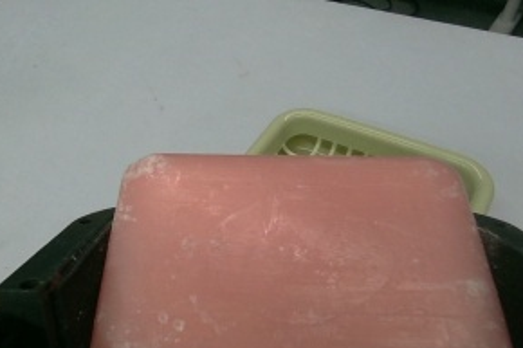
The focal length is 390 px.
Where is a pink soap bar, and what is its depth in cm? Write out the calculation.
Location: (300, 300)
Endpoints: (103, 283), (493, 283)
Span in pixels = 493 - 103 = 390 px
Actual span: about 7.2 cm
Distance from the camera = focal length * actual span / span in pixels = 390 * 7.2 / 390 = 7.2 cm
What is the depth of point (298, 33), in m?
0.337
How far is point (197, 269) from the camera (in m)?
0.072
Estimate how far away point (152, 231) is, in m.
0.077
